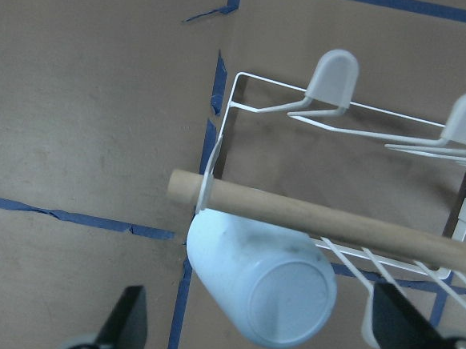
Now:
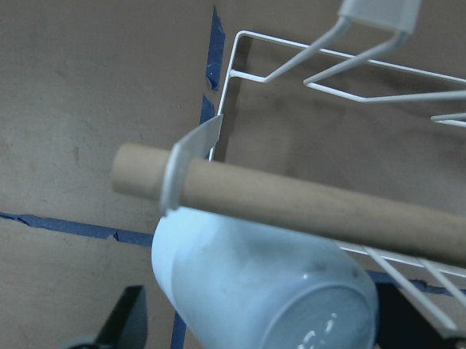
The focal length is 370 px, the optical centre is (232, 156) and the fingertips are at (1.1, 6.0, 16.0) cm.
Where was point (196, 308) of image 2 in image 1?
[213, 271]
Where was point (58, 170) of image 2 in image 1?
[86, 175]
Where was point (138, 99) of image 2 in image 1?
[155, 120]
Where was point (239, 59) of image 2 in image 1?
[237, 92]
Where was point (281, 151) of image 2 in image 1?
[268, 166]
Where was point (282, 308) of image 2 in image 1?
[266, 271]
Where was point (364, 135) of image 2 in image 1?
[334, 156]
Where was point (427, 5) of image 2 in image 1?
[385, 57]
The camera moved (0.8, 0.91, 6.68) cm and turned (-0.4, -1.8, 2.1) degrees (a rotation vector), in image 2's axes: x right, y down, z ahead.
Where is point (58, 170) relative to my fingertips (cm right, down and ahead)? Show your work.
Same point in image 1: (86, 175)
Lens distortion: small
Corrected for the turn = (86, 175) rotated by (0.4, 1.8, -2.1) degrees = (100, 177)
Shift in x = 100 - 58 = 42 px
Pixels from centre = 100 - 232 = -132 px
Depth = (focal length · move right - pixels from centre · move ahead) / shift = (370 · 0.8 - (-132) · 6.68) / 42 = (296 - (-881.76)) / 42 = 1177.76 / 42 = 28.0 cm
Right of the camera = (x - centre x) · depth / focal length = (58 - 232) · 28.0 / 370 = -13.2 cm
Down from the camera = (y - centre y) · depth / focal length = (170 - 156) · 28.0 / 370 = 1.1 cm
From the fingertips = (right, down, depth) - fingertips = (-13.2, 1.1, 28.0) - (1.1, 6.0, 16.0) = (-14.3, -4.9, 12.0) cm
Between the fingers? no
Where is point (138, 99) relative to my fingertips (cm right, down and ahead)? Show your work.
Same point in image 1: (155, 120)
Lens distortion: small
Corrected for the turn = (155, 120) rotated by (0.4, 1.8, -2.1) degrees = (166, 120)
Shift in x = 166 - 138 = 28 px
Pixels from centre = 166 - 232 = -66 px
Depth = (focal length · move right - pixels from centre · move ahead) / shift = (370 · 0.8 - (-66) · 6.68) / 28 = (296 - (-440.88)) / 28 = 736.88 / 28 = 26.3 cm
Right of the camera = (x - centre x) · depth / focal length = (138 - 232) · 26.3 / 370 = -6.7 cm
Down from the camera = (y - centre y) · depth / focal length = (99 - 156) · 26.3 / 370 = -4.1 cm
From the fingertips = (right, down, depth) - fingertips = (-6.7, -4.1, 26.3) - (1.1, 6.0, 16.0) = (-7.8, -10.1, 10.3) cm
Between the fingers? no
